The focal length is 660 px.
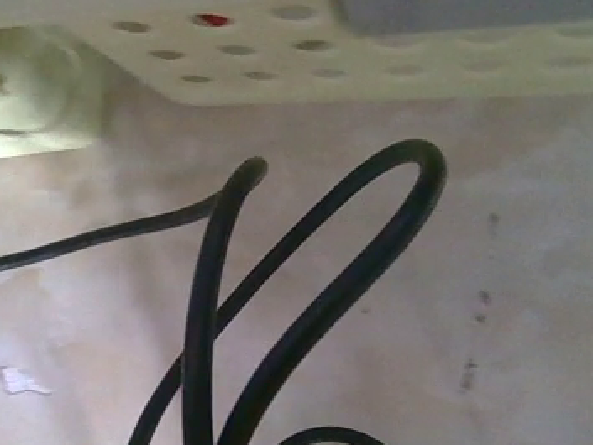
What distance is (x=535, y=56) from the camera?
0.13 m

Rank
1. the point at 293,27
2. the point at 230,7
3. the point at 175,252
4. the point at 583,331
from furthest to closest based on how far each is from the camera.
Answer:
the point at 175,252, the point at 583,331, the point at 293,27, the point at 230,7

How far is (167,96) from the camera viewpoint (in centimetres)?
17.1

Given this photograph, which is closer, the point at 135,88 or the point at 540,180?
the point at 540,180

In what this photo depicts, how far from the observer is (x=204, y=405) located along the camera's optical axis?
7.2cm

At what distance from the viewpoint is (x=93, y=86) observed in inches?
6.46

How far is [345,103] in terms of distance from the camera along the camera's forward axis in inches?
6.33

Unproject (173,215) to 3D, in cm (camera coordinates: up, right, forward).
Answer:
(0.2, -3.1, 16.5)

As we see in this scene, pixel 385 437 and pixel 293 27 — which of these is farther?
pixel 385 437

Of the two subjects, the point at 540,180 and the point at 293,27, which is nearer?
the point at 293,27

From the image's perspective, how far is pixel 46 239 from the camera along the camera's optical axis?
0.566 feet

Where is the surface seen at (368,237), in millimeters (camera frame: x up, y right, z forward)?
(-4, 16, 154)

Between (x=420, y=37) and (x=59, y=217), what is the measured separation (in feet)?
0.35

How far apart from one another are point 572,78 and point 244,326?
3.39 inches

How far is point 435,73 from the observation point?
0.14 metres

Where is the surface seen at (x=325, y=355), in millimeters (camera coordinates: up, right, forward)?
(-30, 6, 152)

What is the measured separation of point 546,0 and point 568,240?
7.9cm

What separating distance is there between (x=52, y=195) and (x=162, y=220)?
3.4cm

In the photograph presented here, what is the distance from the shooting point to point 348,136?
159 mm

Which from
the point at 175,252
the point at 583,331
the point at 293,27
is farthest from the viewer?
the point at 175,252

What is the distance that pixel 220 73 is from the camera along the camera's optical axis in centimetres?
14.0

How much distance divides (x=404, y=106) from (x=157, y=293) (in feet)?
0.24

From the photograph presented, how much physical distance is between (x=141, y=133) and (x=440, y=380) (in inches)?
3.74
